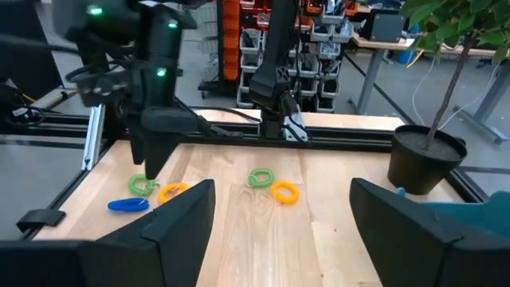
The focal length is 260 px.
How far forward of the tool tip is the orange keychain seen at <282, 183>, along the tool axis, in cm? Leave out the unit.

33.7

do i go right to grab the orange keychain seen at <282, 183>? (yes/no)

Yes.

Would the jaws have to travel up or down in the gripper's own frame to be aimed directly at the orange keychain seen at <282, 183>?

down

